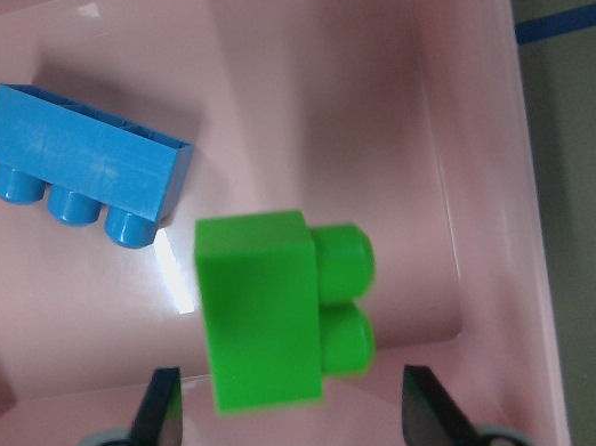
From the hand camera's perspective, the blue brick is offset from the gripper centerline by 0.066 m up.
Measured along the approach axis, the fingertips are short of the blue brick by 0.103 m.
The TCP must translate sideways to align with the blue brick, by 0.086 m to the left.
